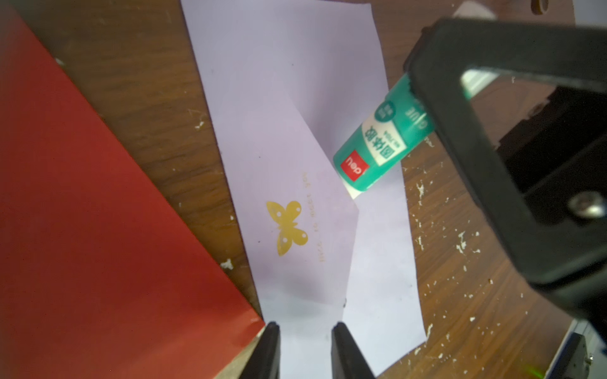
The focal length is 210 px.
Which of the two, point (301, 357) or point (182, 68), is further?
point (301, 357)

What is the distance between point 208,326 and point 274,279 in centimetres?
3.5

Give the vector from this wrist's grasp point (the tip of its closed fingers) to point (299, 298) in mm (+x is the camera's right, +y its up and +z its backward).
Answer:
(-3, 2, -24)

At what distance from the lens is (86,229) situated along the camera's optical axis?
7.9cm

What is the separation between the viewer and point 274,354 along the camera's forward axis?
0.252ft

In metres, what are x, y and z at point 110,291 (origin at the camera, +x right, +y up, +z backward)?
(-0.075, -0.031, -0.082)

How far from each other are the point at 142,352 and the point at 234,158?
0.281 ft

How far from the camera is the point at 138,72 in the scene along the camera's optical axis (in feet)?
0.285

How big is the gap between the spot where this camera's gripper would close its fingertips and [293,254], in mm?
34

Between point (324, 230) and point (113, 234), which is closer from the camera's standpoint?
point (113, 234)

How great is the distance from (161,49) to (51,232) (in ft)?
0.255

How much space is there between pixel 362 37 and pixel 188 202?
0.140 meters

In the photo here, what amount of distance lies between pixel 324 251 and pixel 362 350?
6.9 cm

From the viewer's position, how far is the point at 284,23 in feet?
0.371

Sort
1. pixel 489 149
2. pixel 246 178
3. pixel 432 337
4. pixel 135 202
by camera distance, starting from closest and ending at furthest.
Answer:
pixel 489 149 < pixel 135 202 < pixel 246 178 < pixel 432 337

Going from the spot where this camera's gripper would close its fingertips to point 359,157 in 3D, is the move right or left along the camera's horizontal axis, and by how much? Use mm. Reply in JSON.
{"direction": "right", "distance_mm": 24}

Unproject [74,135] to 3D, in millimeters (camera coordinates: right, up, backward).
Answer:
(-84, 24, -77)

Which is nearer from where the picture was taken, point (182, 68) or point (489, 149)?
point (489, 149)

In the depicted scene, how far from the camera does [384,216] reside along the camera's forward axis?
0.146m

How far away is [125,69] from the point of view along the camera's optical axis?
85 mm

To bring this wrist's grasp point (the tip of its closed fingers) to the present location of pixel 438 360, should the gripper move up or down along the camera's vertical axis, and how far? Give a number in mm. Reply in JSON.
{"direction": "down", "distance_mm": 68}

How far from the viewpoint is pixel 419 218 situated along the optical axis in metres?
0.163

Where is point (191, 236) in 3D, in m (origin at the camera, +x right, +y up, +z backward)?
(-0.050, -0.013, -0.095)

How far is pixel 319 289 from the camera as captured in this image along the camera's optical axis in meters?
0.124

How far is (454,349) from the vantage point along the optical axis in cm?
18.5

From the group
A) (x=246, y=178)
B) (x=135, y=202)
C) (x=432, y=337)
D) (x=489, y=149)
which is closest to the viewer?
(x=489, y=149)

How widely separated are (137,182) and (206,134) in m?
0.034
